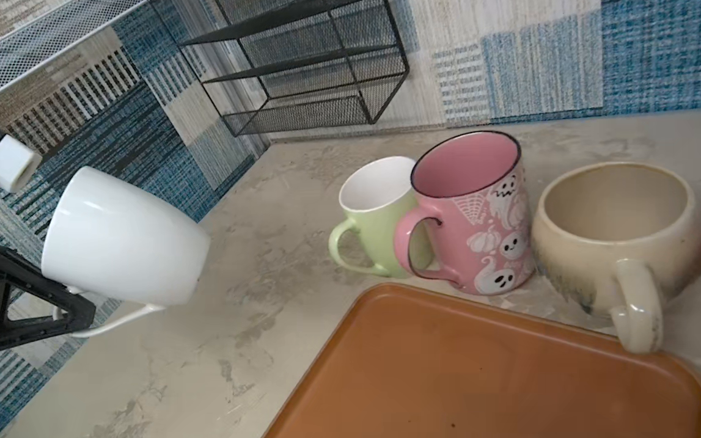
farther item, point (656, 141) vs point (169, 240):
point (656, 141)
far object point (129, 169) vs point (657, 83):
point (129, 169)
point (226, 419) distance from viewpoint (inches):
15.8
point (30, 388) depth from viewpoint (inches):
23.8
